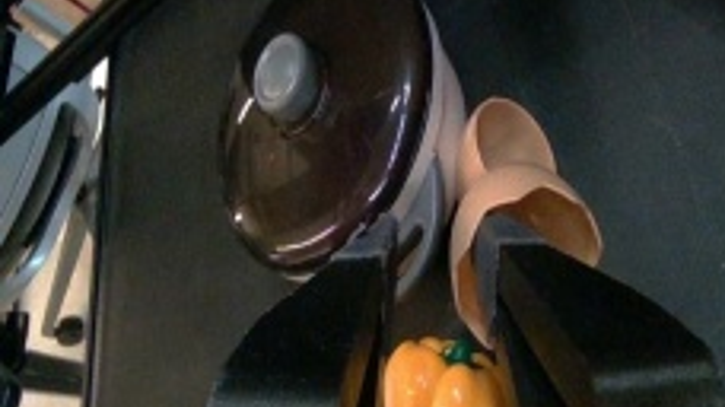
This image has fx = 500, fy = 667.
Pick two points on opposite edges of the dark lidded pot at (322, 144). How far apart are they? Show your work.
Real size ≈ 10.5 cm
Edges: (230, 104), (457, 133)
Apparent size = √((457 - 230)² + (133 - 104)²) = 229 px
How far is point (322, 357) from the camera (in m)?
0.081
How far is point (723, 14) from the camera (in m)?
0.212
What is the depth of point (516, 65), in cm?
25.4
